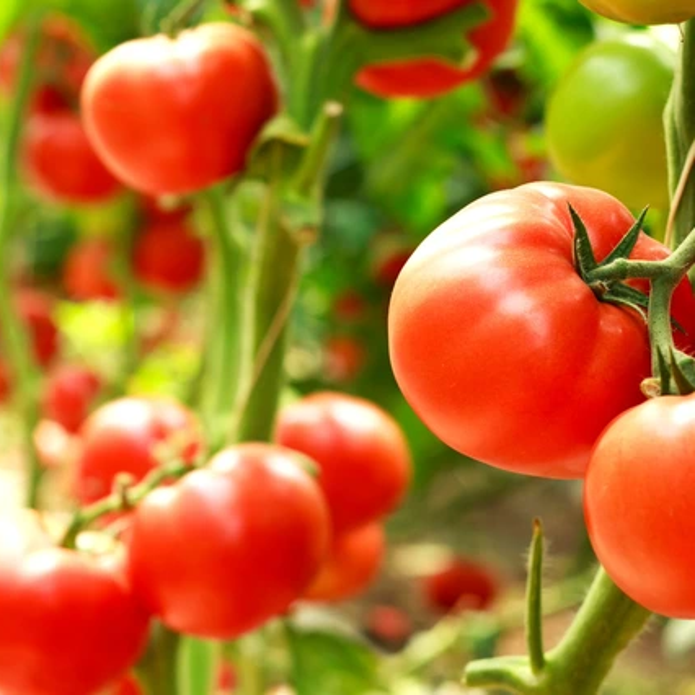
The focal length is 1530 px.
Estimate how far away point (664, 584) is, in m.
0.433
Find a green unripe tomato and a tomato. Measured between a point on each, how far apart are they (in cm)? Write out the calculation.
Green unripe tomato: pixel (614, 119), depth ≈ 55.4 cm
Tomato: pixel (229, 542), depth ≈ 60.3 cm
Gap in the image plane ≈ 21.2 cm
Depth gap = 60.3 − 55.4 = 4.9 cm
Distance = √(gap in the image plane² + depth gap²) = √(21.2² + 4.9²) = 21.8 cm
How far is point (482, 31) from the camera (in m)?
0.627
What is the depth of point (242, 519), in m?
0.605
